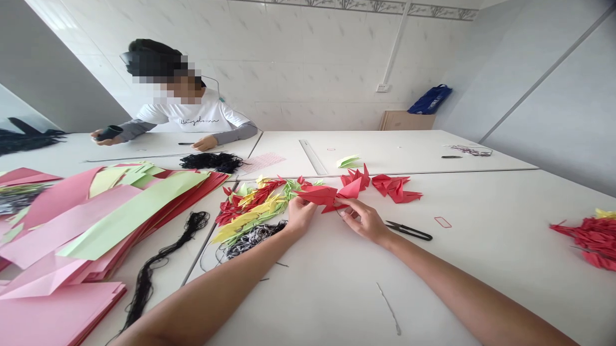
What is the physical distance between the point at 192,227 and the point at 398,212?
0.521 meters

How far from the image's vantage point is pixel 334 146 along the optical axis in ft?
2.644

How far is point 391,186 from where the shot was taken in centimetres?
49.1

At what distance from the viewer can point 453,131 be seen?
1458mm

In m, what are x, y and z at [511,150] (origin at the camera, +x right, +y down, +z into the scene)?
(1.649, -0.246, 1.138)

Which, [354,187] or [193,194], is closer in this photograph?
[354,187]

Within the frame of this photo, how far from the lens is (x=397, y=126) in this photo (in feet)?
6.061

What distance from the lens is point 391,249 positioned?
289 millimetres

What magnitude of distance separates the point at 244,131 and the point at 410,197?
2.895 ft

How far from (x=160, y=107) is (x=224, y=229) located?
39.34 inches

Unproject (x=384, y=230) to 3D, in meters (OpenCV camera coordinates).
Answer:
(0.156, 0.155, 0.305)

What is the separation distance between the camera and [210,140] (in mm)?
766

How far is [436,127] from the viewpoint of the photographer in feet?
5.682

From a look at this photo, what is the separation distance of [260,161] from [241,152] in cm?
14.1

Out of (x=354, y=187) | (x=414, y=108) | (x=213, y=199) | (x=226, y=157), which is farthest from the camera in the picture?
(x=414, y=108)

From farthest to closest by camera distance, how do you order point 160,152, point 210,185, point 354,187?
point 160,152 → point 210,185 → point 354,187

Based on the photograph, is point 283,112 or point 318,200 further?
point 283,112

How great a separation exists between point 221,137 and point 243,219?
2.046ft

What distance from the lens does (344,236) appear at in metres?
0.362

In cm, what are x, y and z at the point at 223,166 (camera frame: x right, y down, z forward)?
(-29.5, -3.0, 58.8)

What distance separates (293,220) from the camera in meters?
0.331

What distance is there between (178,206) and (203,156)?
0.260m

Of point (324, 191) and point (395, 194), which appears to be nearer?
point (324, 191)
